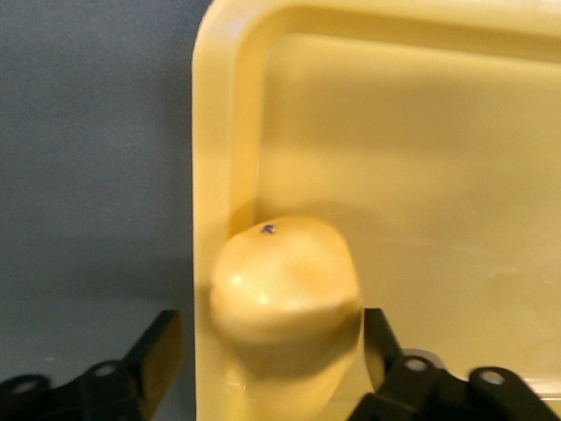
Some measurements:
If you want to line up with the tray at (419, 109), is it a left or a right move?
right

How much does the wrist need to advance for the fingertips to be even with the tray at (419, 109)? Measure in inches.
roughly 0.3 in

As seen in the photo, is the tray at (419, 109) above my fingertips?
yes

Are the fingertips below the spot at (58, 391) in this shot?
no

